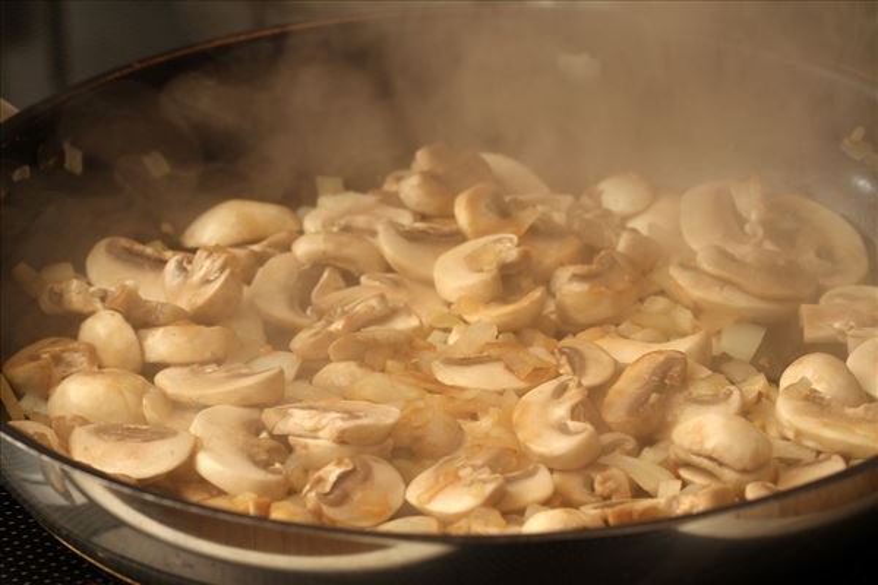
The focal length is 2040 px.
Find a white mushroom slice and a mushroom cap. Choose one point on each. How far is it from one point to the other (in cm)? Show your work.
White mushroom slice: at (334, 421), depth ≈ 59.1 cm
Mushroom cap: at (221, 385), depth ≈ 62.7 cm
Gap in the image plane ≈ 3.8 cm
Depth gap = 62.7 − 59.1 = 3.6 cm
Total distance = √(gap in the image plane² + depth gap²) = √(3.8² + 3.6²) = 5.2 cm
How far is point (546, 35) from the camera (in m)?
0.79
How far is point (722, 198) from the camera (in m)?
0.74
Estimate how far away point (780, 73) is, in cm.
75.6
